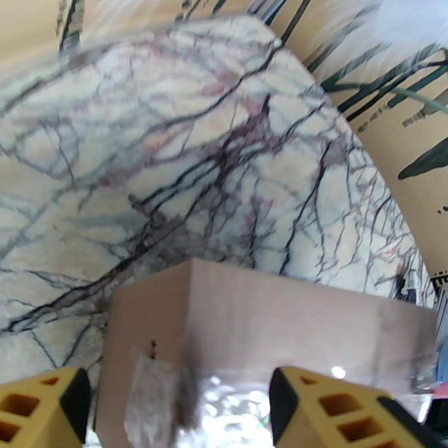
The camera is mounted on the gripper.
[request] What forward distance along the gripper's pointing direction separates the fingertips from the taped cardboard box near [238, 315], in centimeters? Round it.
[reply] 3 centimeters
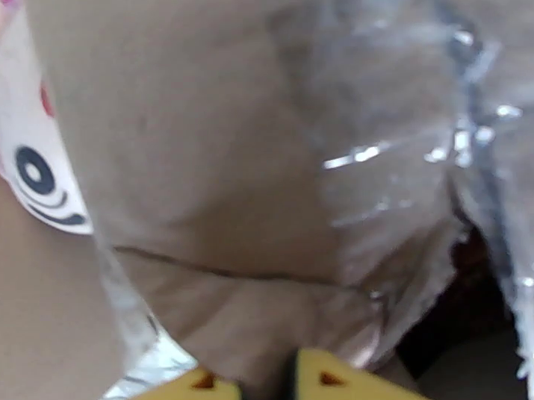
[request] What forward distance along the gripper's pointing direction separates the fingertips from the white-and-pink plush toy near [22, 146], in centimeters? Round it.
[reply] 9 centimeters
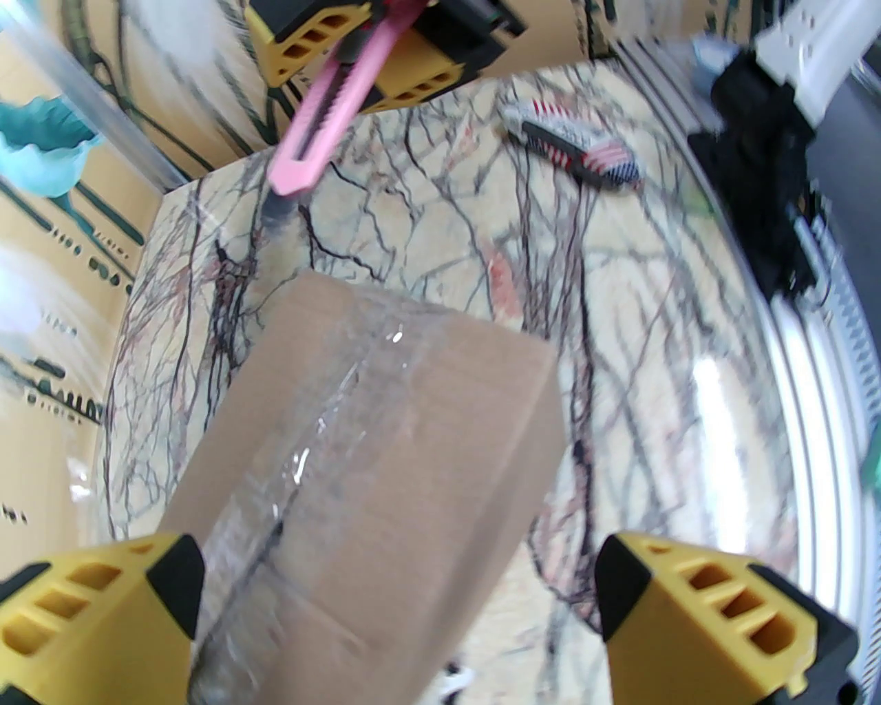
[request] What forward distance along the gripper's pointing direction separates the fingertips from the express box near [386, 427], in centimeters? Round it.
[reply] 8 centimeters
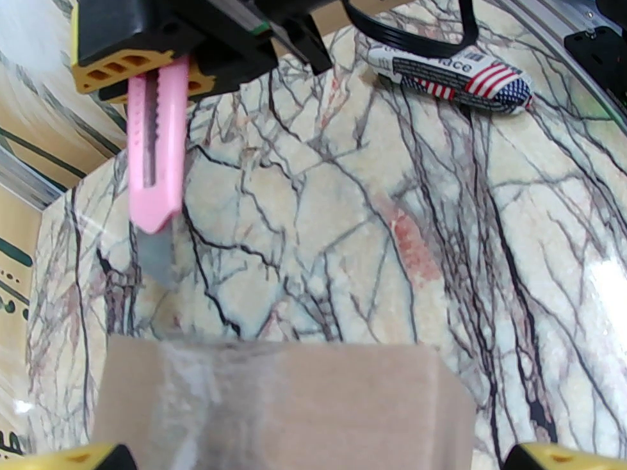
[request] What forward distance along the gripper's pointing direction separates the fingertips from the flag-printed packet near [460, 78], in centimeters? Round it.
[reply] 28 centimeters
